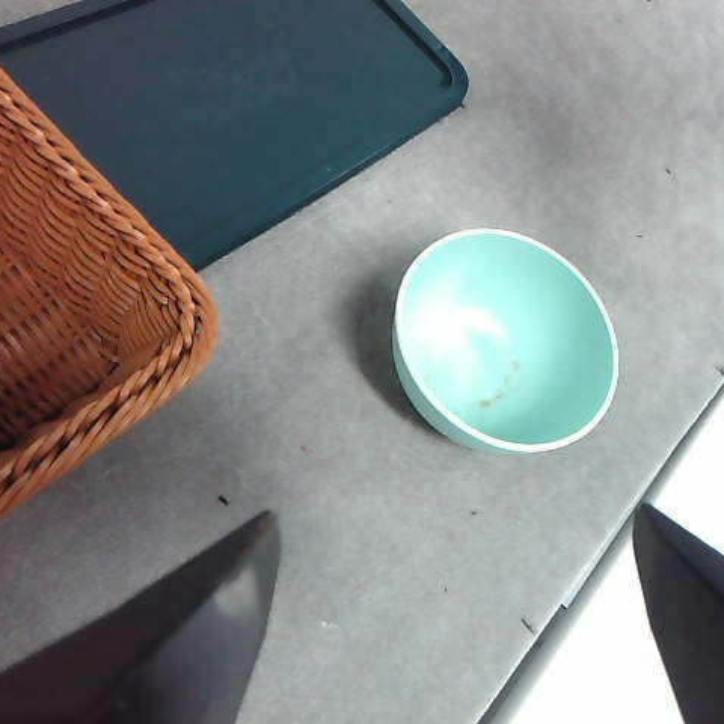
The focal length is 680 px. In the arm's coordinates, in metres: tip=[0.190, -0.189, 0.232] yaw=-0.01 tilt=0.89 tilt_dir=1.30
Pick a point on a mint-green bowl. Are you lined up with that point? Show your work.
Mint-green bowl: pixel (506, 353)
Spot straight below the gripper: (314, 650)
Offset right in the image ≈ 0.093 m
Offset up in the image ≈ 0.161 m
Image right, in the arm's axes = (cos(yaw), sin(yaw)) = (cos(-0.01), sin(-0.01)) = (1.000, -0.010)
Image up, in the arm's axes = (-sin(yaw), cos(yaw)) = (0.010, 1.000)
Move = offset right × image right + offset up × image up = 0.093 × (1.000, -0.010) + 0.161 × (0.010, 1.000) = (0.095, 0.160) m
Goal = tip + move = (0.190, -0.189) + (0.095, 0.160) = (0.285, -0.029) m
Length of the move = √(0.095² + 0.160²) = 0.186 m
Lined up (within 0.02 m)? 0.186 ≥ 0.02, so no
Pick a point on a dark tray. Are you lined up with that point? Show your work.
Dark tray: pixel (225, 112)
Spot straight below the gripper: (314, 650)
Offset right in the image ≈ -0.079 m
Offset up in the image ≈ 0.277 m
Image right, in the arm's axes = (cos(yaw), sin(yaw)) = (cos(-0.01), sin(-0.01)) = (1.000, -0.010)
Image up, in the arm's axes = (-sin(yaw), cos(yaw)) = (0.010, 1.000)
Move = offset right × image right + offset up × image up = -0.079 × (1.000, -0.010) + 0.277 × (0.010, 1.000) = (-0.076, 0.278) m
Goal = tip + move = (0.190, -0.189) + (-0.076, 0.278) = (0.114, 0.089) m
Length of the move = √((-0.076)² + 0.278²) = 0.288 m
Lined up (within 0.02 m)? 0.288 ≥ 0.02, so no
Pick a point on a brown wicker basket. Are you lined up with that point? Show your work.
Brown wicker basket: pixel (91, 323)
Spot straight below the gripper: (314, 650)
Offset right in the image ≈ -0.115 m
Offset up in the image ≈ 0.131 m
Image right, in the arm's axes = (cos(yaw), sin(yaw)) = (cos(-0.01), sin(-0.01)) = (1.000, -0.010)
Image up, in the arm's axes = (-sin(yaw), cos(yaw)) = (0.010, 1.000)
Move = offset right × image right + offset up × image up = -0.115 × (1.000, -0.010) + 0.131 × (0.010, 1.000) = (-0.114, 0.132) m
Goal = tip + move = (0.190, -0.189) + (-0.114, 0.132) = (0.076, -0.057) m
Length of the move = √((-0.114)² + 0.132²) = 0.174 m
Lined up (within 0.02 m)? 0.174 ≥ 0.02, so no
